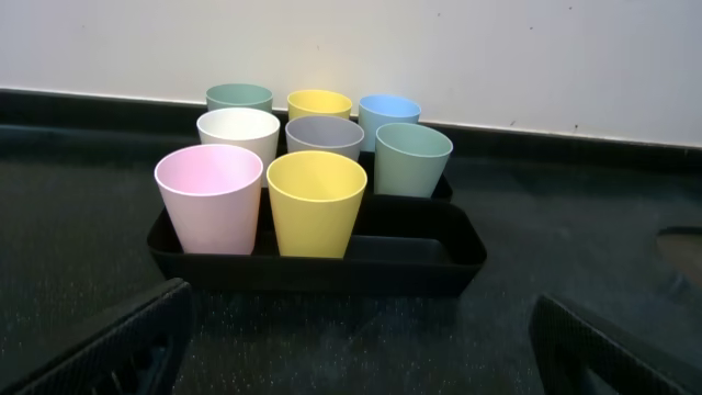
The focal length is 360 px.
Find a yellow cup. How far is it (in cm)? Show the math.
Position in the image: (318, 180)
Edges: (314, 255), (317, 151)
Span in the image = √((317 - 314)² + (255 - 151)²) = 104 px
Actual span ≈ 8.3 cm
Depth = focal length · actual span / span in the image = 360 · 8.3 / 104 = 28.7 cm
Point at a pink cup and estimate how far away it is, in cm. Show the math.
Position in the image: (208, 175)
Edges: (206, 253), (209, 145)
Span in the image = √((209 - 206)² + (253 - 145)²) = 108 px
Actual span ≈ 8.6 cm
Depth = focal length · actual span / span in the image = 360 · 8.6 / 108 = 28.7 cm
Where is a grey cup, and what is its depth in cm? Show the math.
Position in the image: (315, 133)
Edges: (286, 131), (362, 140)
Span in the image = √((362 - 286)² + (140 - 131)²) = 77 px
Actual span ≈ 7.5 cm
Depth = focal length · actual span / span in the image = 360 · 7.5 / 77 = 35.1 cm
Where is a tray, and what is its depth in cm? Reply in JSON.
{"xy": [415, 251], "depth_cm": 34.0}
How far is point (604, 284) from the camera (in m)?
0.330
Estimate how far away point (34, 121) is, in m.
0.468
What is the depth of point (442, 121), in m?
0.492
